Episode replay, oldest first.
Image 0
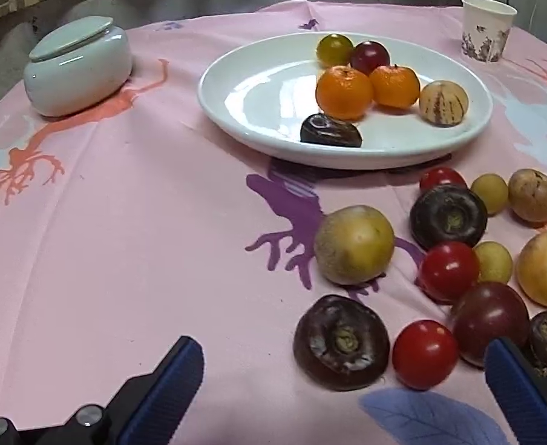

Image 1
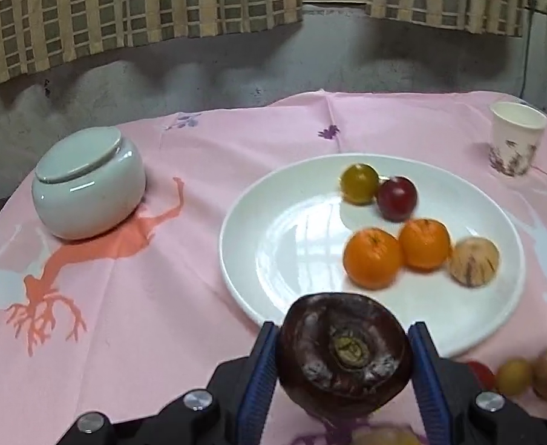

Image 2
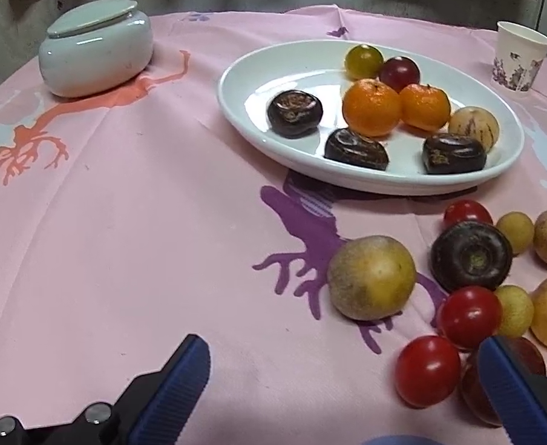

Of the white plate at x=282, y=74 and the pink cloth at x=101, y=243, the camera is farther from the white plate.
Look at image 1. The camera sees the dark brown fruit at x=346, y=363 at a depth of four inches.
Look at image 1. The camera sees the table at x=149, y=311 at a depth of eleven inches.
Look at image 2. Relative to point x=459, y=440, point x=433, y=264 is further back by two inches.
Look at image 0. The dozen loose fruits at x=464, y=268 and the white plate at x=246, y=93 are ten inches apart.
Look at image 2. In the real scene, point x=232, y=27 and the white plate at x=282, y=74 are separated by six inches, point to point.
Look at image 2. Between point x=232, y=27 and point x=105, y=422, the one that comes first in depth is point x=105, y=422.
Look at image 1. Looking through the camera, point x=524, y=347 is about nine inches away.
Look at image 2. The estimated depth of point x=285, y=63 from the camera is fourteen inches.
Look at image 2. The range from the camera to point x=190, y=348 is four inches.
